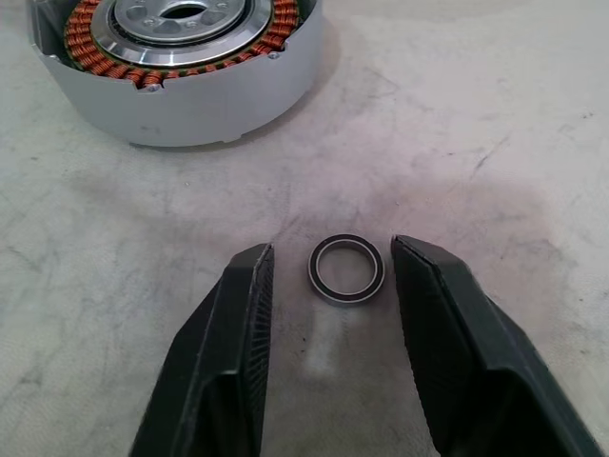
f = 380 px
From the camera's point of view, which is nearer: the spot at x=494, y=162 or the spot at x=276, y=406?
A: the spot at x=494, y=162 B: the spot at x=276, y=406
B
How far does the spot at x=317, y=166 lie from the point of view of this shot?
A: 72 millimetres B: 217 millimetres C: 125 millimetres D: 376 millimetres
C
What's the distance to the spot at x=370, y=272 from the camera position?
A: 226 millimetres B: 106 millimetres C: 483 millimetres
B
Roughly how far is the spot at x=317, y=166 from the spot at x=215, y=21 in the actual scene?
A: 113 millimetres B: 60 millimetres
B
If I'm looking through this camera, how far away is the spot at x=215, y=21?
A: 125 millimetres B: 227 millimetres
A
